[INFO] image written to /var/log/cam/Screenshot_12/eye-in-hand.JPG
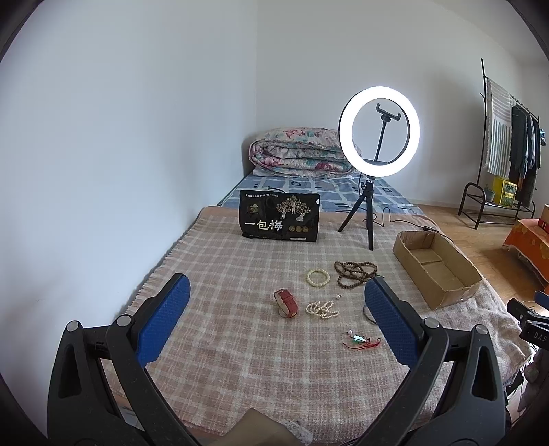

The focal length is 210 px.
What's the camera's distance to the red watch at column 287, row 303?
356 millimetres
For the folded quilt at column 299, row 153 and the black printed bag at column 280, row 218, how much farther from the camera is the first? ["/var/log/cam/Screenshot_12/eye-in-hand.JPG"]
718 millimetres
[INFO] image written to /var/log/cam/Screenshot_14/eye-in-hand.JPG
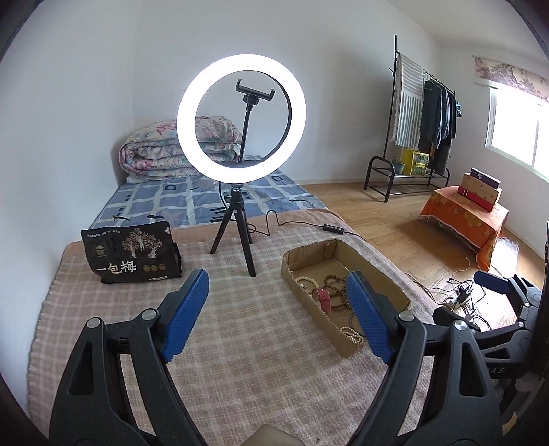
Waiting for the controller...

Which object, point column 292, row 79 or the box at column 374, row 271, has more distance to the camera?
the box at column 374, row 271
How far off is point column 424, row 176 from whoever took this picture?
2004 millimetres
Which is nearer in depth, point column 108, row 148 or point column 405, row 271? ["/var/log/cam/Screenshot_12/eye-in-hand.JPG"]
point column 108, row 148
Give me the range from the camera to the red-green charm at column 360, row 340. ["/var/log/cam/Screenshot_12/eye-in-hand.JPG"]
312 millimetres
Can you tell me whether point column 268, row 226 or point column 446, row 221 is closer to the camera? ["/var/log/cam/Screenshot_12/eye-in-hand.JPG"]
point column 268, row 226
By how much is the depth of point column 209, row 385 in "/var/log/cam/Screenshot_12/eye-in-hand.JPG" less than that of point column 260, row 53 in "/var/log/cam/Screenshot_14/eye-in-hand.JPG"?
1078 millimetres
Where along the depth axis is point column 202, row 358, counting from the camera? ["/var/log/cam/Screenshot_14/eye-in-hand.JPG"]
285 millimetres
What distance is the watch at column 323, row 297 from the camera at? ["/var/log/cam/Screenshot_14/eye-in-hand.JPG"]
359 millimetres
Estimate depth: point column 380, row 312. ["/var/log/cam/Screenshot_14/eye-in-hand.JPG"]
79 millimetres
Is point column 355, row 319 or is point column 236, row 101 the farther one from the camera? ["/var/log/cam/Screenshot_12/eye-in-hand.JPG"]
point column 236, row 101
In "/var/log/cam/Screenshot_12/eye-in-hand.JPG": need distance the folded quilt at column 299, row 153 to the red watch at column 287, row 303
1144 millimetres
